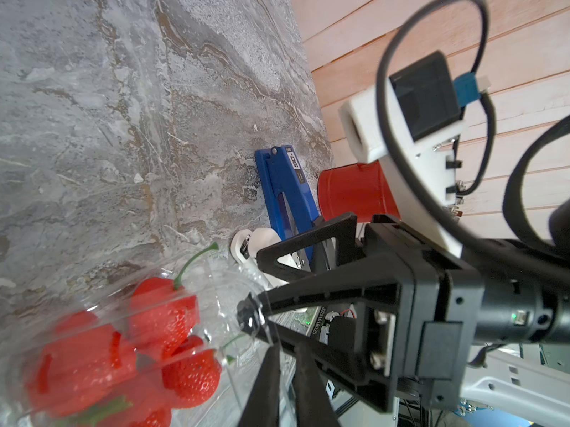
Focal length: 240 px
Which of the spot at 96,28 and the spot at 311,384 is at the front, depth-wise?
spot at 311,384

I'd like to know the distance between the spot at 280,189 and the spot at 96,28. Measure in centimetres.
17.7

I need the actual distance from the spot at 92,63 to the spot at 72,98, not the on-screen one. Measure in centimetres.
2.6

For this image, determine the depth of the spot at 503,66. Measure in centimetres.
35.7

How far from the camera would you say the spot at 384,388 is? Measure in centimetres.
11.3

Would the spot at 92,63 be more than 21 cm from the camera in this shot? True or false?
False

